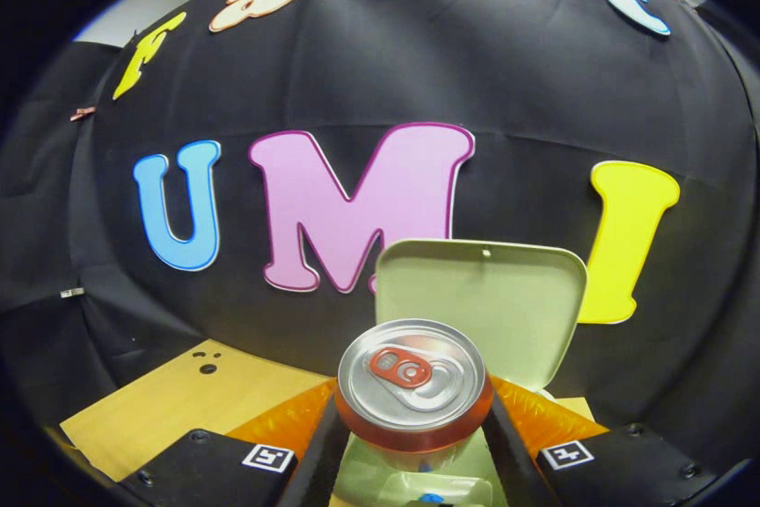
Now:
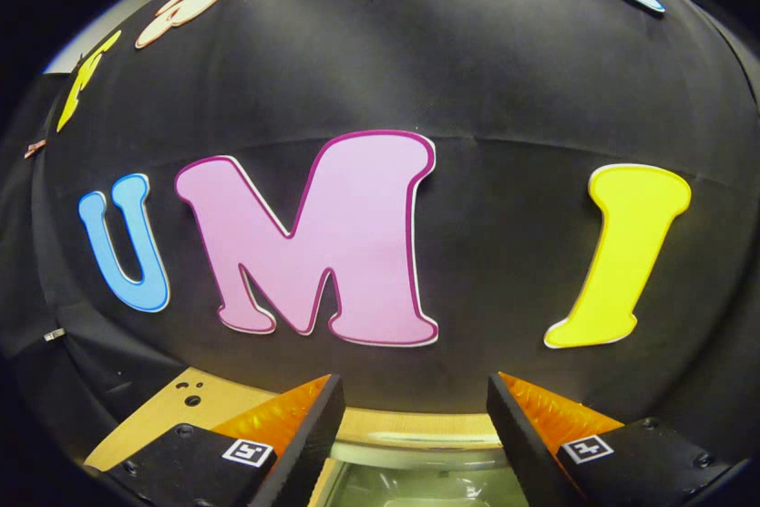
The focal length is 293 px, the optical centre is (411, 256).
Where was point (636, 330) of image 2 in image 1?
[636, 314]
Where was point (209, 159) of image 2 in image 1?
[287, 132]
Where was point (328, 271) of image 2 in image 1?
[378, 232]
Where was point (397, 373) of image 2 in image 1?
hidden
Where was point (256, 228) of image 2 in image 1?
[321, 192]
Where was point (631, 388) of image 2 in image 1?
[631, 381]
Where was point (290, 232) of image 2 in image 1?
[350, 197]
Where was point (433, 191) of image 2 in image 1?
[470, 173]
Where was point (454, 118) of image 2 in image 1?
[490, 118]
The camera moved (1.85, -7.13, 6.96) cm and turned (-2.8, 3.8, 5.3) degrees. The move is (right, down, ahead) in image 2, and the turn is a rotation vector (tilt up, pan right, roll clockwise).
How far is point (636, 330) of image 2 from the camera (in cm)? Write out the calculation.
In image 1: (636, 314)
Lens distortion: too large to triangulate
Depth ≈ 34.1 cm
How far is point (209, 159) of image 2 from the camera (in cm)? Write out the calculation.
In image 1: (287, 132)
Lens distortion: too large to triangulate
Depth ≈ 28.3 cm
